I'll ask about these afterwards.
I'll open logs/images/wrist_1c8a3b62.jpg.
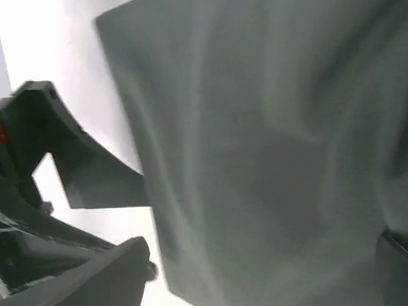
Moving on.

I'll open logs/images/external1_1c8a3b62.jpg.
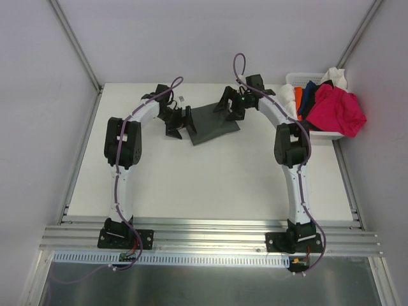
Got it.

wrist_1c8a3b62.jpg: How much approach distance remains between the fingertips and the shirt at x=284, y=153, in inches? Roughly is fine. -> 2
